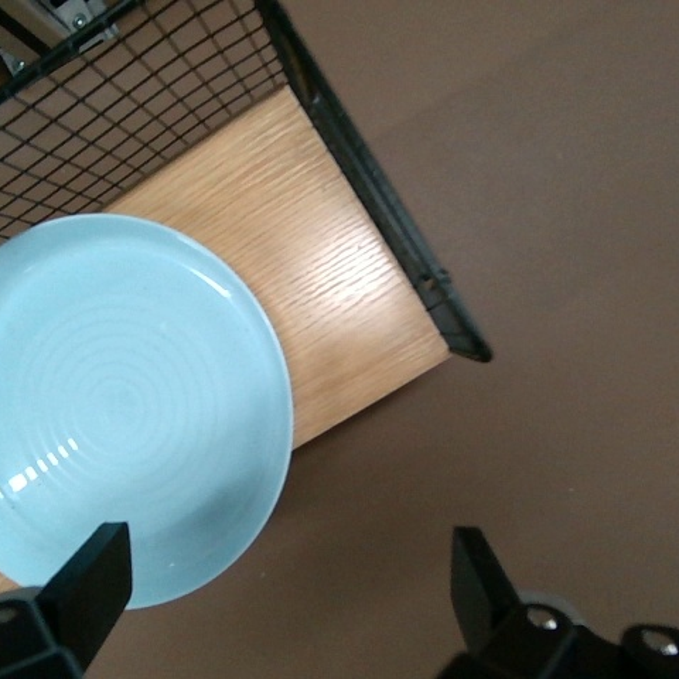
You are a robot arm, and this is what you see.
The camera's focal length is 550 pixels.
Operator check: the plate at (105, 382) left or right of TCP? Reply in plain English.
Answer:
The plate? left.
up or down, gripper frame, gripper line to the plate, how far
I need it in inches. Reply in plain English.
Answer:
Moving 1.1 in up aligns it.
Give the along-axis distance from the fingertip plane to the plate. I need it in inches. Reply in plain English.
Answer:
I'd say 4.1 in.
